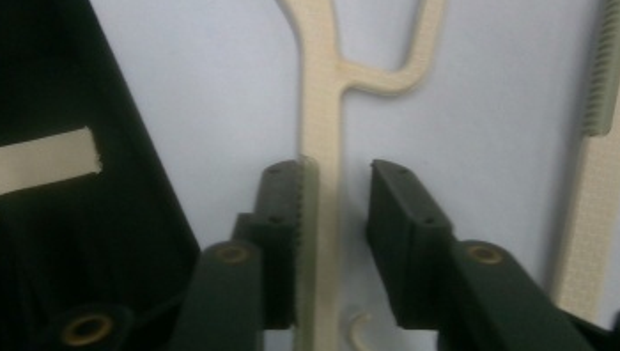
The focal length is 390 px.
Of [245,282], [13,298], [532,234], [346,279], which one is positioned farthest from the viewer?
[13,298]

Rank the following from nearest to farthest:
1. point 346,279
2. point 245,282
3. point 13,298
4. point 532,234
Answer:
point 245,282
point 346,279
point 532,234
point 13,298

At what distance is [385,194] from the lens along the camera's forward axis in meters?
0.08

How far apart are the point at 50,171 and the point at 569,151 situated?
0.21 m

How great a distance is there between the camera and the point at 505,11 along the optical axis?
11.6cm

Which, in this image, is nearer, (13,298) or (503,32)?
(503,32)

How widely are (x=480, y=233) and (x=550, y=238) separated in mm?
20

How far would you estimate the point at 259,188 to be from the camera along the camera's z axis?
0.08m

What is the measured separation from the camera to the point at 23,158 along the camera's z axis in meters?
0.18

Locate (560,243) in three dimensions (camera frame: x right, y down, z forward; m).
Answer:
(0.072, 0.020, 0.113)

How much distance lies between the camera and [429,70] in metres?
0.12

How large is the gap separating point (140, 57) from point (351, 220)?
3.14 inches

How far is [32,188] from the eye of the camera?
178 millimetres

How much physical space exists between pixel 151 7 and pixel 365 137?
3.01 inches

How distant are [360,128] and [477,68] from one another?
0.130 feet

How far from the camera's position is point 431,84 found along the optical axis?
0.377 ft

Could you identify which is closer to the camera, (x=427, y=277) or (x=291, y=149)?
(x=427, y=277)

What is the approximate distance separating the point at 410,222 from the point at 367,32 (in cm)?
6.8

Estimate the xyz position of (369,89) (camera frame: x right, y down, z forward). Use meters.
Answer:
(0.017, -0.025, 0.113)

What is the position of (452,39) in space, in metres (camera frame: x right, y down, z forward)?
(0.043, -0.041, 0.116)

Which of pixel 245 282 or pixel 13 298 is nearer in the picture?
pixel 245 282

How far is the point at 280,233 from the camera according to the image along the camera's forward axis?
0.233 ft

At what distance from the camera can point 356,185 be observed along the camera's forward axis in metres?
0.10
